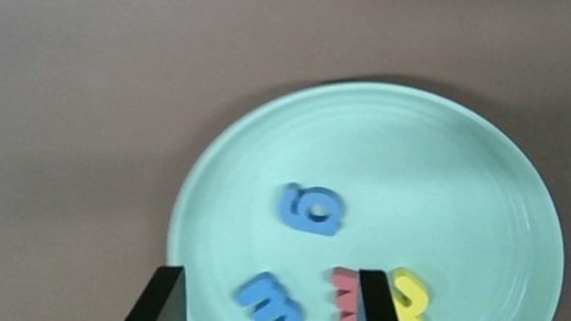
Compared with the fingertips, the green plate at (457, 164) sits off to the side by 8.8 centimetres right.
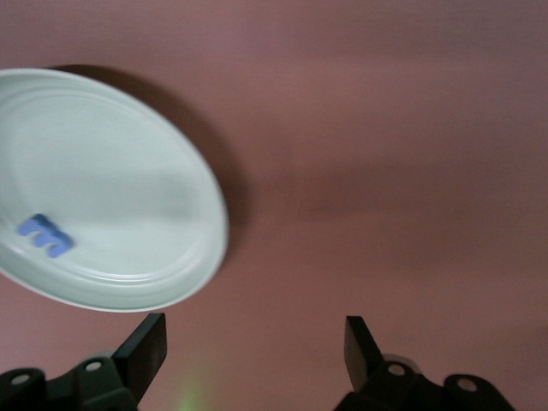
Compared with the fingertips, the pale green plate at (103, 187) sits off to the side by 11.8 centimetres left.
